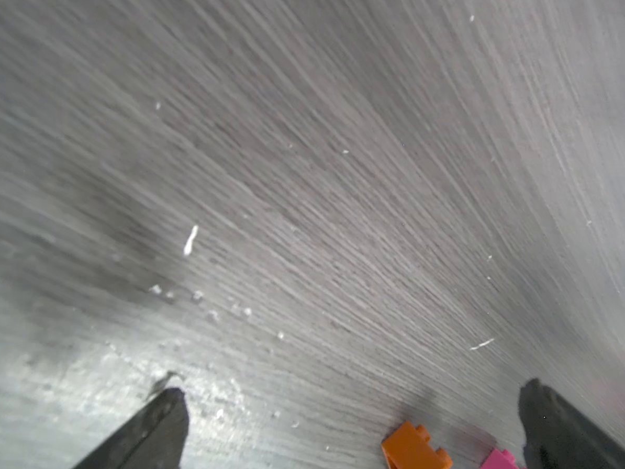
[INFO] the orange plastic brick L-R distance from jaws: 3.7 cm right
[INFO] forward distance from the jaw tips along the gripper's pointing direction to the orange plastic brick: 4.2 cm
[INFO] EE vertical move in image to aim at the orange plastic brick: down
